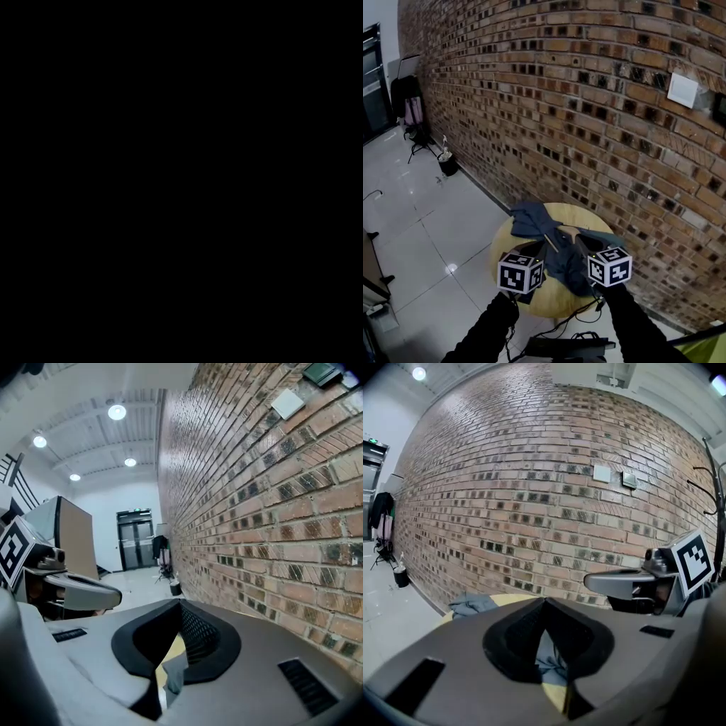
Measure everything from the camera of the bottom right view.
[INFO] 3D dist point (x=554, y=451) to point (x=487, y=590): 98.1cm
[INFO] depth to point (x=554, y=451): 51.6cm
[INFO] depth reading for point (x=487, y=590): 64.7cm
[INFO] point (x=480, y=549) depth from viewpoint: 63.0cm
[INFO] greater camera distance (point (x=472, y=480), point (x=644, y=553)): point (x=472, y=480)
